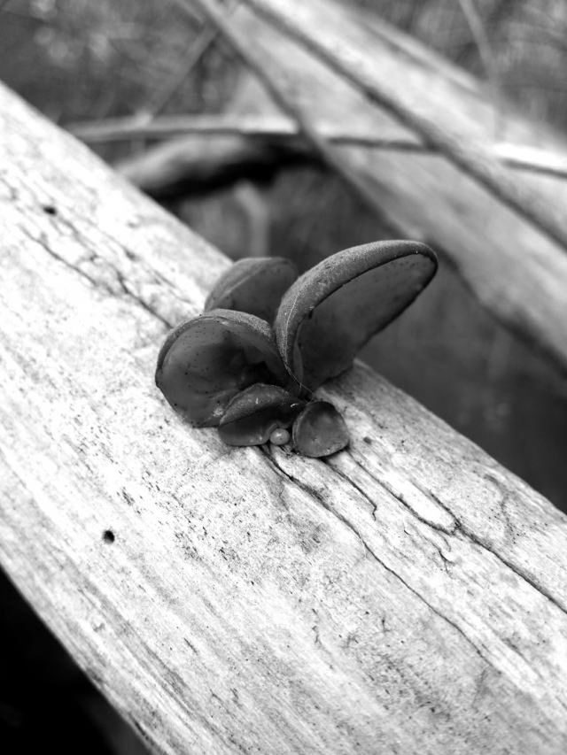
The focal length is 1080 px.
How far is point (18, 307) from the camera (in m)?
0.231
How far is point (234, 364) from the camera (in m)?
0.212
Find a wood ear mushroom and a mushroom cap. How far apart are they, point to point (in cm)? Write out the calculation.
Wood ear mushroom: at (288, 352), depth ≈ 20.2 cm
Mushroom cap: at (348, 304), depth ≈ 22.1 cm
Gap across the image ≈ 1.6 cm
Depth gap = 22.1 - 20.2 = 1.9 cm
Total distance = √(gap across the image² + depth gap²) = √(1.6² + 1.9²) = 2.5 cm
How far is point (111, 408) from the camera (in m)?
0.216
